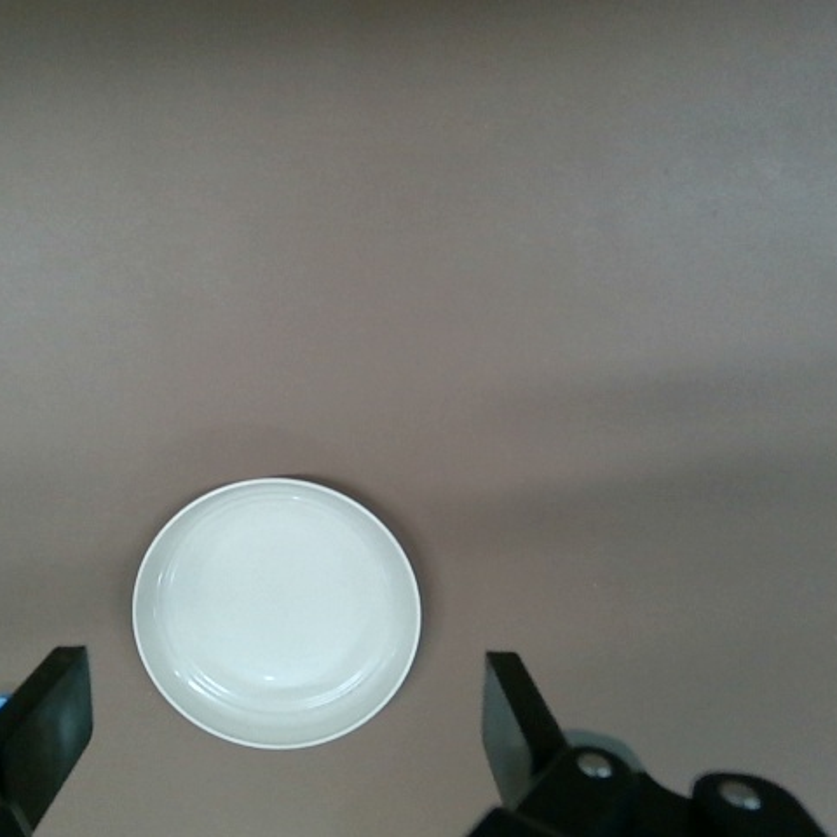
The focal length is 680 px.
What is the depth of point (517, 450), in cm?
46.2
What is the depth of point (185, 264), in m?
0.446
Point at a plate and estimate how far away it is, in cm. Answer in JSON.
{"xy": [276, 611], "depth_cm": 47.8}
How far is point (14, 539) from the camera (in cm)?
48.0
